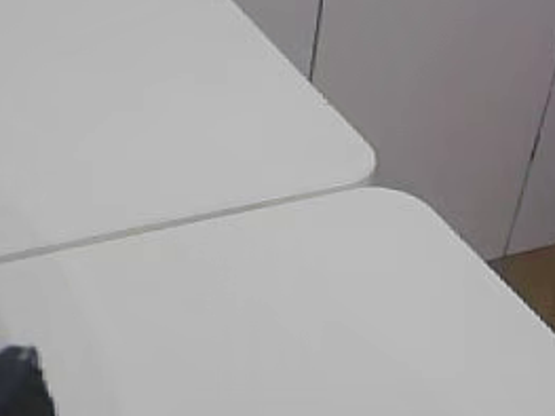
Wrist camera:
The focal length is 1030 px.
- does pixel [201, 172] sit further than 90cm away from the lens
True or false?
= False
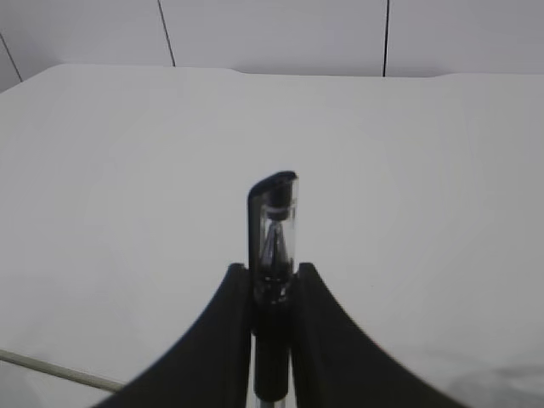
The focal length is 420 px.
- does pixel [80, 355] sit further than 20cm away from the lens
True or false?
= True
